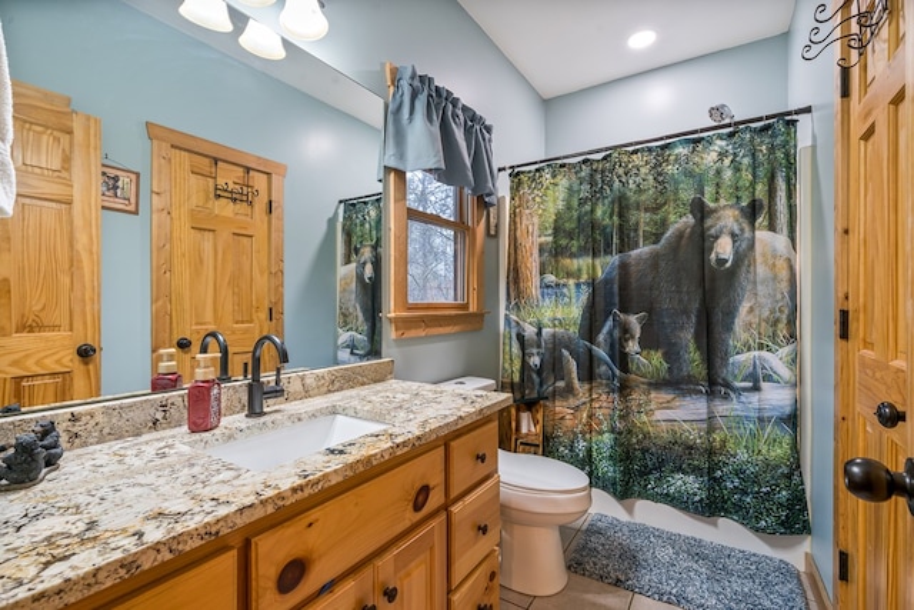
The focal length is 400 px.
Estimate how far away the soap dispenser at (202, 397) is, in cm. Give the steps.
Edges: (204, 353), (204, 432)
Real size ≈ 18.8 cm
Apparent size = 432 - 353 = 79 px
Depth = focal length · real size / apparent size = 400 · 18.8 / 79 = 95.2 cm
